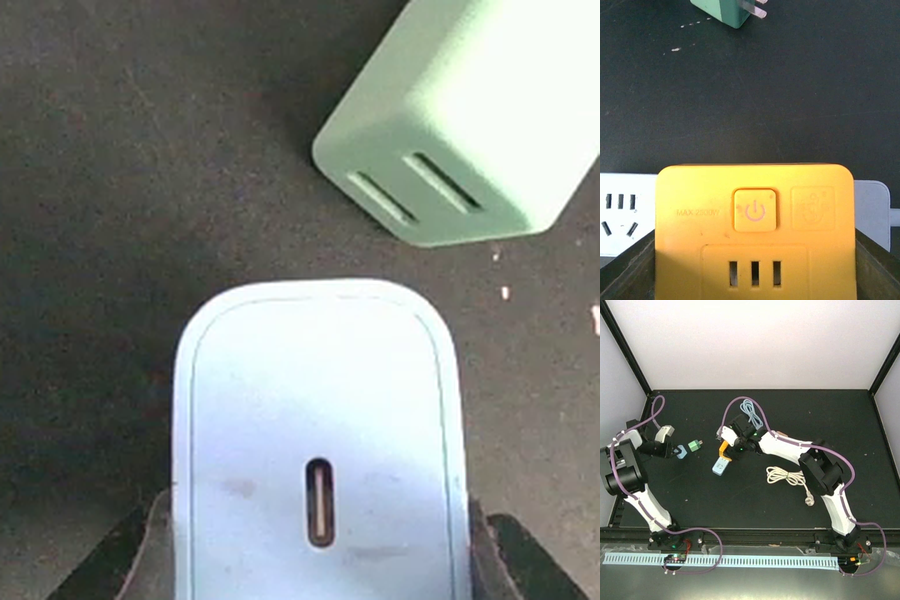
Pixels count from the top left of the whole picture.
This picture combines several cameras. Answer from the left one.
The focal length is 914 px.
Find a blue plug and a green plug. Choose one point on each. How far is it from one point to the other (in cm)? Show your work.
Blue plug: pixel (323, 506), depth ≈ 8.7 cm
Green plug: pixel (504, 68), depth ≈ 11.4 cm
Difference across the image ≈ 5.2 cm
Depth difference = 11.4 − 8.7 = 2.7 cm
Distance = √(difference across the image² + depth difference²) = √(5.2² + 2.7²) = 5.9 cm
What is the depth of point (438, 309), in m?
0.153
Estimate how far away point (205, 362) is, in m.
0.089
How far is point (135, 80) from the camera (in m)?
0.135
